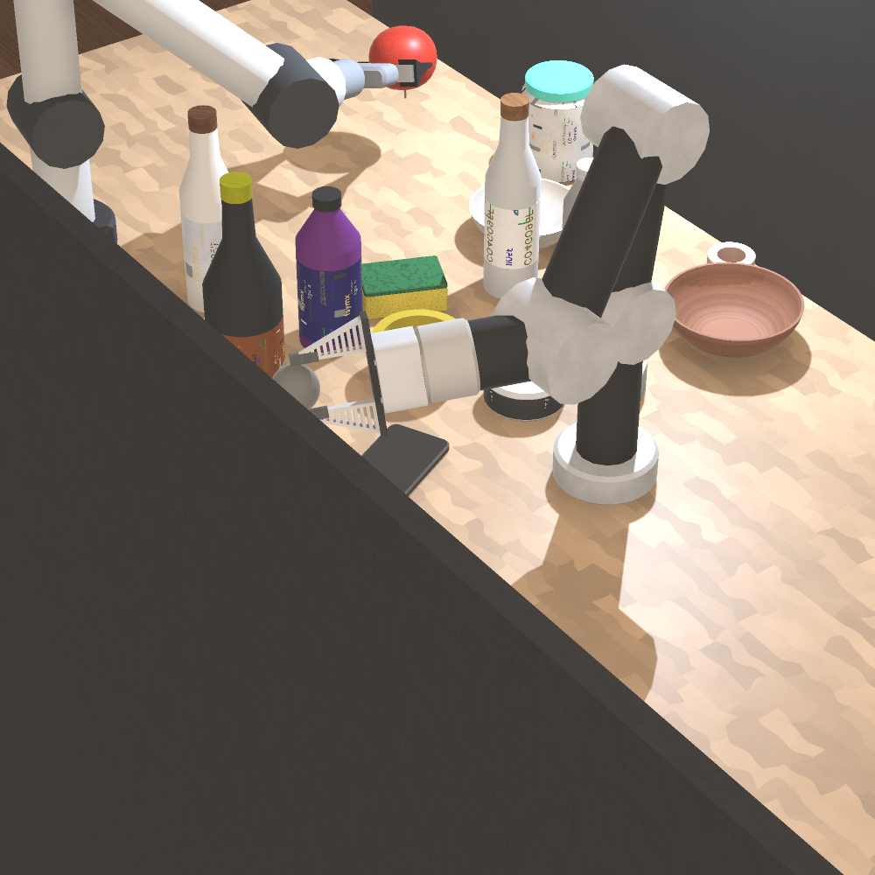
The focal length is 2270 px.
Between the sponge located at (x=403, y=286) and the point at (x=83, y=75), which is further from where the shot was taken? Answer: the point at (x=83, y=75)
Which is nearer to the camera, would you say: the point at (x=645, y=483) or the ball located at (x=299, y=383)? Answer: the ball located at (x=299, y=383)
Tell me how far into the scene the bottle located at (x=511, y=203) sits, measured from the camera. (in m) Answer: around 2.41 metres
